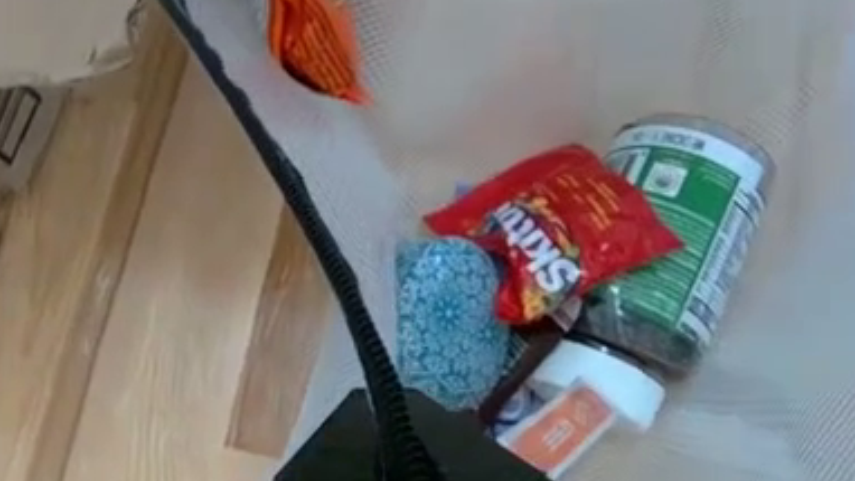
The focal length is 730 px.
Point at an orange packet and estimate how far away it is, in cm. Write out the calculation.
Pixel: (576, 417)
Opposite edges: (541, 409), (583, 453)
Size in pixels = sqrt((583 - 541)**2 + (453 - 409)**2) = 61 px
Physical size ~ 2.1 cm
Distance from the camera = focal length * physical size / size in pixels = 730 * 2.1 / 61 = 25.1 cm
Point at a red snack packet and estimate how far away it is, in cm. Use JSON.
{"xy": [556, 215], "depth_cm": 26.6}
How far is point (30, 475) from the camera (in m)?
0.330
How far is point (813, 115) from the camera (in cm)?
32.6
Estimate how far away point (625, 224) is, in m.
0.259
